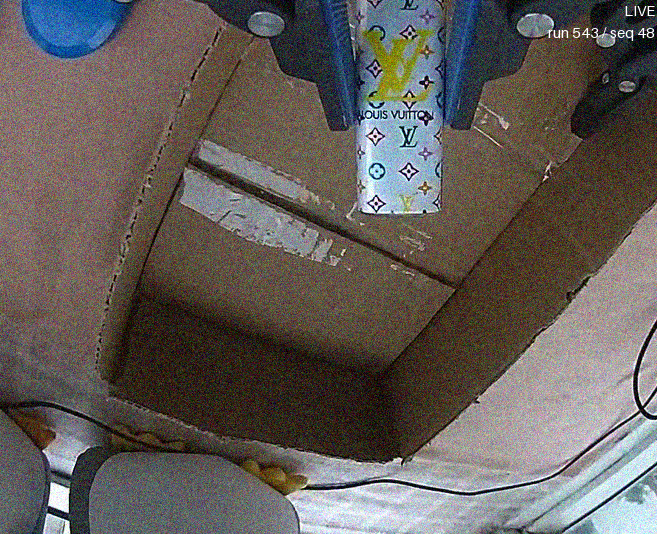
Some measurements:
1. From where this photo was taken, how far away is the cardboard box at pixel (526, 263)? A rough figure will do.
22 cm
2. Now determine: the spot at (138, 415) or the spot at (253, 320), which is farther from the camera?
the spot at (138, 415)
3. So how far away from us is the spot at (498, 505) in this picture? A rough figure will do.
46 cm
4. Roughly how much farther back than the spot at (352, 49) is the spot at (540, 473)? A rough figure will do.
32 cm
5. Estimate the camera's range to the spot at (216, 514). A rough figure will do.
29 cm
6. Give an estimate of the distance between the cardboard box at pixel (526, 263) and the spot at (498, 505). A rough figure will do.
37 cm
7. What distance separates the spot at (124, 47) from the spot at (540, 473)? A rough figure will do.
49 cm
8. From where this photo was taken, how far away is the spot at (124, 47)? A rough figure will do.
17 cm
